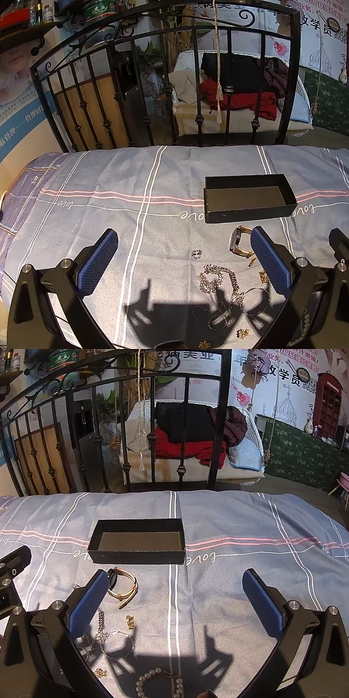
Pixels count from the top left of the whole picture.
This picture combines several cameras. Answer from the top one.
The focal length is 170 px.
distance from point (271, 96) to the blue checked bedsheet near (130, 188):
1186 millimetres.
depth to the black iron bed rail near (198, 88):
538 millimetres.
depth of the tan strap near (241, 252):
259 millimetres.
